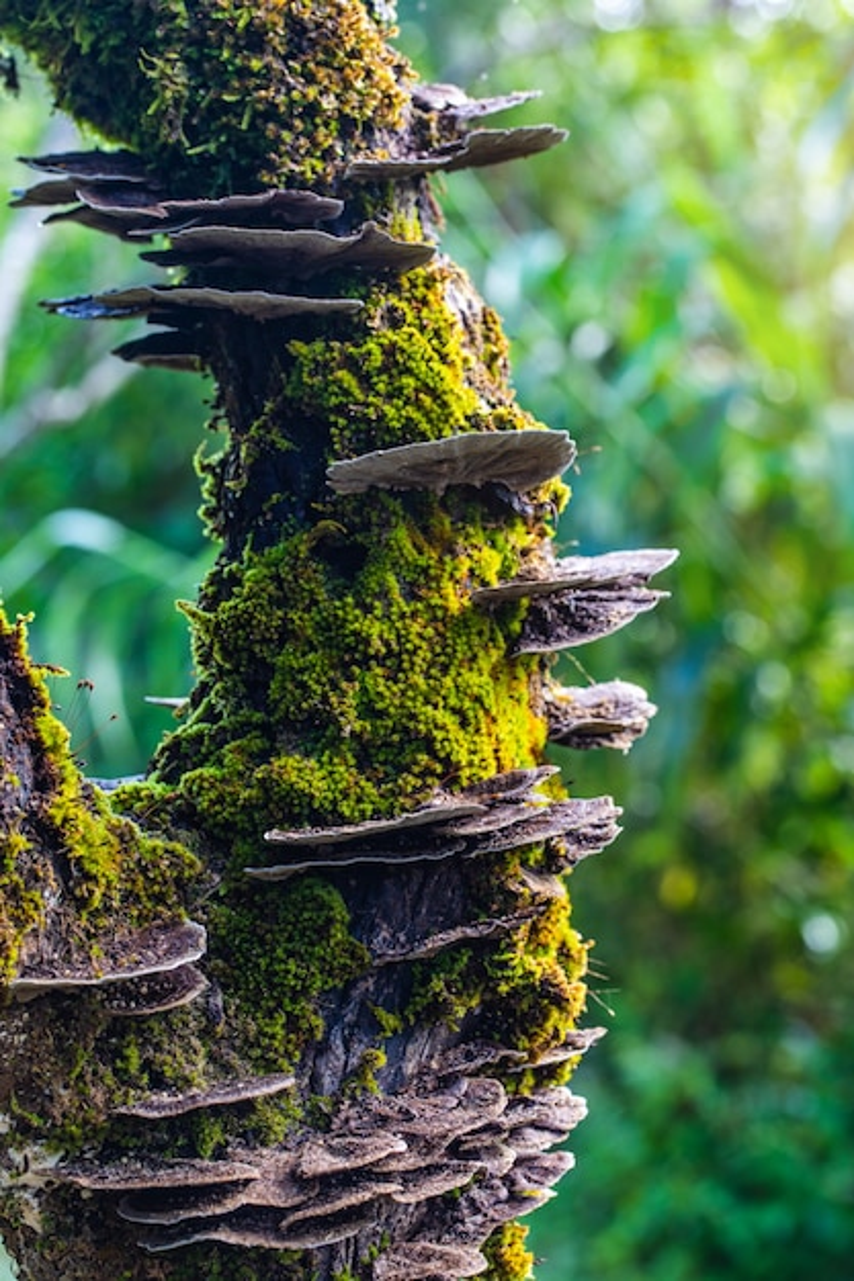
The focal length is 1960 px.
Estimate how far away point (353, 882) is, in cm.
49.7
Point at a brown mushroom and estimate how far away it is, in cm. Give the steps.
Location: (191, 301)
Edge pixels: (44, 305), (359, 301)
Size in pixels = √((359 − 44)² + (305 − 301)²) = 315 px
Real size ≈ 8.1 cm
Depth = focal length × real size ÷ size in pixels = 1960 × 8.1 ÷ 315 = 50.4 cm
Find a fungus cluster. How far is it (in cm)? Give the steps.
Location: (355, 1175)
Edge pixels: (52, 1175), (568, 1155)
Size in pixels = √((568 − 52)² + (1175 − 1155)²) = 516 px
Real size ≈ 12.3 cm
Depth = focal length × real size ÷ size in pixels = 1960 × 12.3 ÷ 516 = 46.7 cm
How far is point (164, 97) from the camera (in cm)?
52.2
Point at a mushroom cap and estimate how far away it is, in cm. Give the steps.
Location: (459, 463)
Edge pixels: (326, 475), (574, 451)
Size in pixels = √((574 − 326)² + (475 − 451)²) = 249 px
Real size ≈ 6.3 cm
Depth = focal length × real size ÷ size in pixels = 1960 × 6.3 ÷ 249 = 49.6 cm
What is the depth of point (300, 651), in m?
0.510
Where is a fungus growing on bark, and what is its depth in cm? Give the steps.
Location: (455, 831)
Edge pixels: (246, 868), (615, 811)
Size in pixels = √((615 − 246)² + (868 − 811)²) = 373 px
Real size ≈ 9.2 cm
Depth = focal length × real size ÷ size in pixels = 1960 × 9.2 ÷ 373 = 48.3 cm
